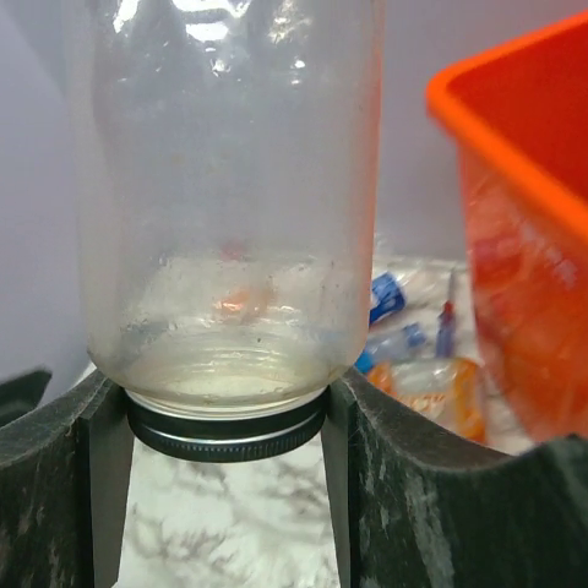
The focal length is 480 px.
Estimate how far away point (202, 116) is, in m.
0.099
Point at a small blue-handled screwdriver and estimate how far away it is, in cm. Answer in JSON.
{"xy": [447, 321], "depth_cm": 68.3}
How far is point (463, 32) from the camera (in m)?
0.526
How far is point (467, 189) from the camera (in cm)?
44.6
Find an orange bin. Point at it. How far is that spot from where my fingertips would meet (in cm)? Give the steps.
Where the fingertips would meet: pixel (234, 360), depth ≈ 14.9 cm
Orange bin: pixel (542, 110), depth ≈ 45.1 cm
Forward = object depth − fingertip depth = 45.1 − 14.9 = 30.2 cm
Right of the fingertips ≈ 28.0 cm
Down from the fingertips ≈ -19.7 cm
Total distance = √(forward² + right² + down²) = √(30.2² + 28.0² + (-19.7)²) = 45.7 cm
